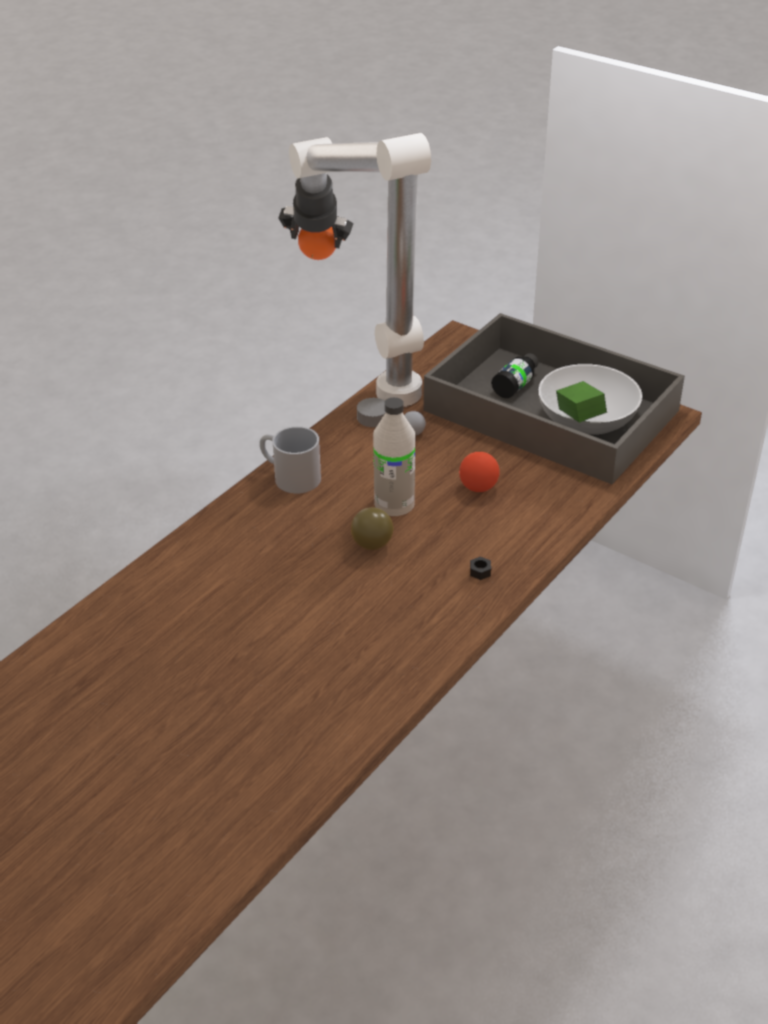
<question>distance from camera to the ball at 416,421?
Options: 225 cm | 109 cm</question>
<answer>225 cm</answer>
<question>distance from camera to the bottle at 394,461?
Options: 502 cm | 204 cm | 320 cm | 130 cm</question>
<answer>204 cm</answer>
<question>distance from camera to the mug at 294,458?
Options: 211 cm | 316 cm</question>
<answer>211 cm</answer>
